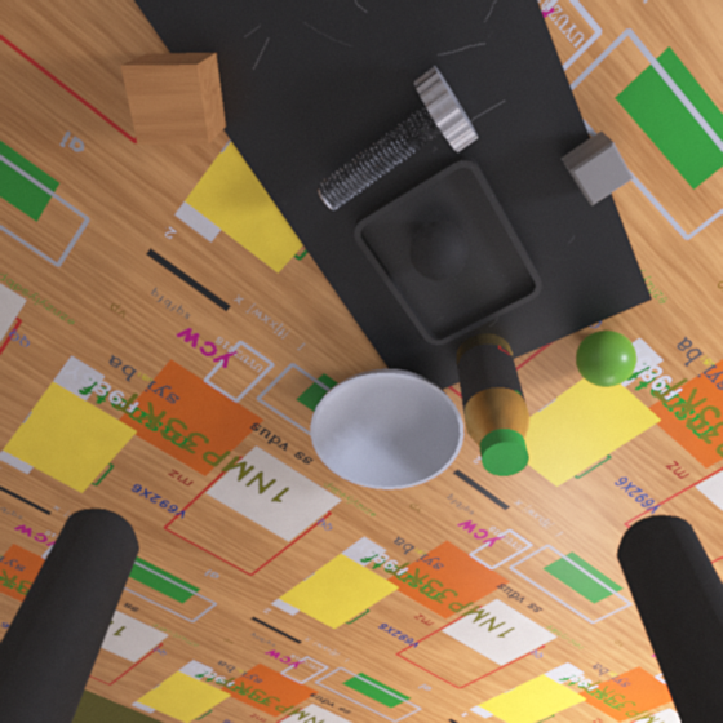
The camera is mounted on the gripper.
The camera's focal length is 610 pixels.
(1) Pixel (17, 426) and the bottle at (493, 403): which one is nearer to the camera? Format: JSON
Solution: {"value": "bottle at (493, 403)"}
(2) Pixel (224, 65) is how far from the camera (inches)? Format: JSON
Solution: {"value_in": 15}
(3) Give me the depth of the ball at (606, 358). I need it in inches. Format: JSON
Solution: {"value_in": 17}
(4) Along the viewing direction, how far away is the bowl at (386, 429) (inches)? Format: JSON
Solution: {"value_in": 21}
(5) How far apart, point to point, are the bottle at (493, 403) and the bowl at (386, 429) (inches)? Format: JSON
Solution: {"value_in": 6}
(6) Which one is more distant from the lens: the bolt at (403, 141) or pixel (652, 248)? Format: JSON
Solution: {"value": "pixel (652, 248)"}
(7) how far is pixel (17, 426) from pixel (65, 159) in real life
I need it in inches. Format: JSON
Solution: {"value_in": 10}
